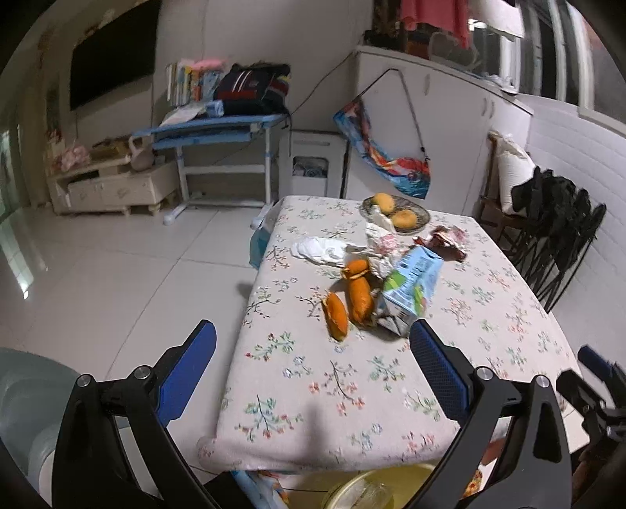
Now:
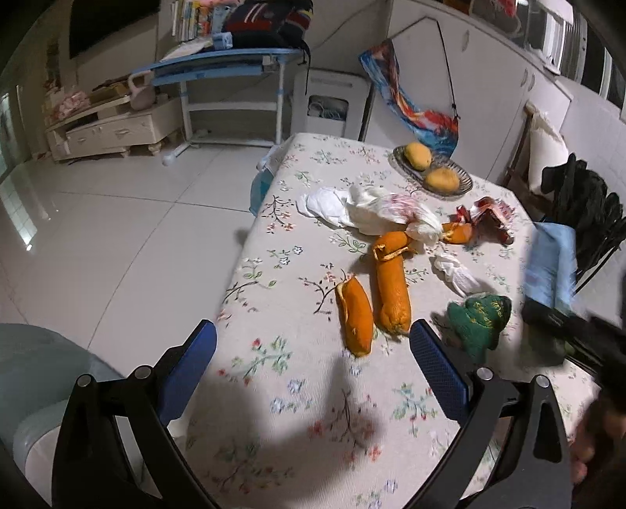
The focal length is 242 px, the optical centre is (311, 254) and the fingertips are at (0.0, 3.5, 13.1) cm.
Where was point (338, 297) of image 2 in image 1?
[323, 306]
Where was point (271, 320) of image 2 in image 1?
[279, 322]
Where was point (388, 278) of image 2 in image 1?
[356, 290]
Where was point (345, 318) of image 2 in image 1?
[328, 317]
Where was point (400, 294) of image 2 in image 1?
[364, 299]
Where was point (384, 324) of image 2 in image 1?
[356, 319]
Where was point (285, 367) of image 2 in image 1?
[291, 349]
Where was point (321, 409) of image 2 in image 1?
[317, 374]
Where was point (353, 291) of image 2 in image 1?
[332, 300]
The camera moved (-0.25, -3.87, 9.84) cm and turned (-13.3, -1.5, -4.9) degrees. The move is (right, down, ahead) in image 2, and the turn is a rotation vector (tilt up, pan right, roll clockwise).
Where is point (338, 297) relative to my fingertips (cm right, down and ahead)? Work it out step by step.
In image 1: (323, 306)
Lens distortion: small
Without the rotation = (323, 306) rotated by (13.3, 1.5, 4.9) degrees = (327, 250)
Parallax in y = 250 − 297 = -47 px
Pixels from centre = 250 − 254 = -4 px
Depth = (focal length × move down − pixels from centre × move ahead) ÷ parallax = (242 × (-3.87) − (-4) × 9.84) ÷ (-47) = (-936.54 − (-39.36)) ÷ (-47) = -897.18 ÷ (-47) = 19.1 cm
Right of the camera = (x − centre x) × depth ÷ focal length = (338 − 311) × 19.1 ÷ 242 = 2.1 cm
Down from the camera = (y − centre y) × depth ÷ focal length = (297 − 254) × 19.1 ÷ 242 = 3.4 cm
From the fingertips = (right, down, depth) − fingertips = (2.1, 3.4, 19.1) − (0.0, 3.5, 13.1) = (2.1, -0.1, 6.0) cm
If I closed now, would that point be between the fingertips? no
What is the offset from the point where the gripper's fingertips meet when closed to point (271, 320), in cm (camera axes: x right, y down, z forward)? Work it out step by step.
In image 1: (279, 322)
Lens distortion: small
Without the rotation = (279, 322) rotated by (13.3, 1.5, 4.9) degrees = (283, 261)
Parallax in y = 261 − 320 = -59 px
Pixels from centre = 261 − 254 = 7 px
Depth = (focal length × move down − pixels from centre × move ahead) ÷ parallax = (242 × (-3.87) − 7 × 9.84) ÷ (-59) = (-936.54 − 68.88) ÷ (-59) = -1005.42 ÷ (-59) = 17.0 cm
Right of the camera ≈ -3.0 cm
Down from the camera ≈ 4.8 cm
From the fingertips = (right, down, depth) − fingertips = (-3.0, 4.8, 17.0) − (0.0, 3.5, 13.1) = (-3.0, 1.3, 3.9) cm
If I closed now, would that point be between the fingertips? no
